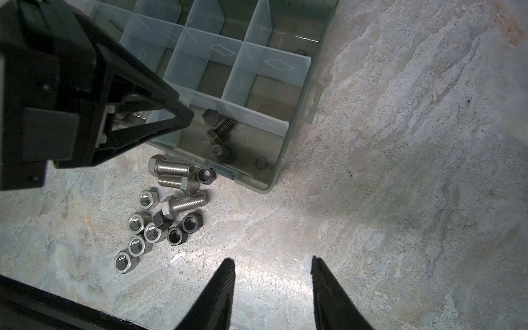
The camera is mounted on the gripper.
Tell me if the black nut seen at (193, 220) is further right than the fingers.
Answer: No.
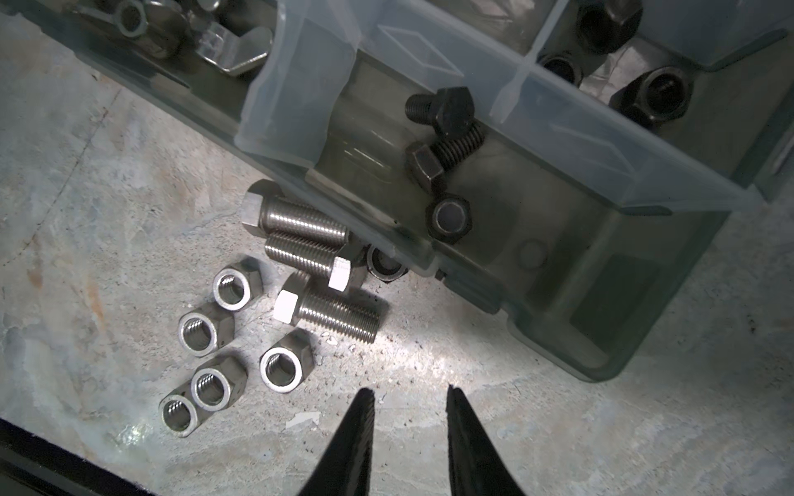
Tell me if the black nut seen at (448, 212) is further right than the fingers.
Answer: Yes.
